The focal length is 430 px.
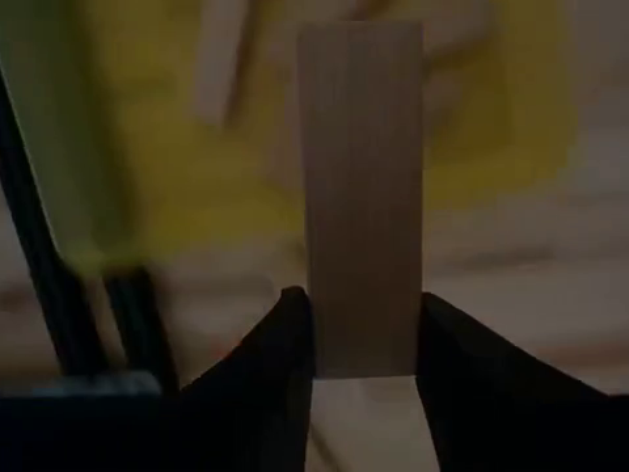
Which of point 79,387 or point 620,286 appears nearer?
point 620,286

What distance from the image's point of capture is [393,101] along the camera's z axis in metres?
0.089

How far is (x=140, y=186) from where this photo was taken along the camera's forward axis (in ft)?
0.914

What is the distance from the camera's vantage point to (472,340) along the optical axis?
76 mm

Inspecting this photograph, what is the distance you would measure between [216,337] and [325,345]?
0.207m

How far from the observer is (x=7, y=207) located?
0.999 feet

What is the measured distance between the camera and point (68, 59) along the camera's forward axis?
10.24 inches

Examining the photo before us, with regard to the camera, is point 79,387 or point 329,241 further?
point 79,387

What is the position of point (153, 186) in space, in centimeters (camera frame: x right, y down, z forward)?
(-10.3, -3.2, 27.7)

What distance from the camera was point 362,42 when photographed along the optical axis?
0.288 feet

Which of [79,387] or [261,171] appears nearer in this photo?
[261,171]

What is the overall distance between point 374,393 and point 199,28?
0.816 feet

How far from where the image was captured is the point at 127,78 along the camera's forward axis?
26.9 centimetres

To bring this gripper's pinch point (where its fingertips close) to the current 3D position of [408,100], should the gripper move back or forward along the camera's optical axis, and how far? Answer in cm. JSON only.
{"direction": "back", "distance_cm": 2.0}

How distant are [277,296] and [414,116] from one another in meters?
0.198

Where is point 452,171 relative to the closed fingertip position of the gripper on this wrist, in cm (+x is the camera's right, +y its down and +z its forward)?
(6.5, -5.7, 13.0)

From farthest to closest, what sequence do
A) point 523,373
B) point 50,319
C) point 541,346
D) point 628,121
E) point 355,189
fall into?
point 50,319 > point 541,346 > point 628,121 > point 355,189 > point 523,373

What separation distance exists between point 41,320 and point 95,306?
4.7 centimetres

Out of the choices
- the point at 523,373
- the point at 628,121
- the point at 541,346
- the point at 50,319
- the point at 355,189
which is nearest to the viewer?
the point at 523,373

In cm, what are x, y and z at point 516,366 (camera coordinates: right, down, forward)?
(3.2, 2.1, 6.6)

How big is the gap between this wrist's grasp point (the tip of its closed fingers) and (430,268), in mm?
153

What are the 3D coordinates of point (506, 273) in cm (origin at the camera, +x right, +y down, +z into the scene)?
(11.2, 2.2, 24.2)

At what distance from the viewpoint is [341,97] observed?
0.293ft

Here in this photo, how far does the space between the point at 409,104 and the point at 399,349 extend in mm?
55

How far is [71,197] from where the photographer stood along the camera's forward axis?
0.797 feet

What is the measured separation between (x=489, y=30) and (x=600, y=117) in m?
0.075

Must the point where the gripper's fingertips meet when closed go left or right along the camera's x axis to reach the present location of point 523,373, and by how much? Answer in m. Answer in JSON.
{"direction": "right", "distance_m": 0.018}
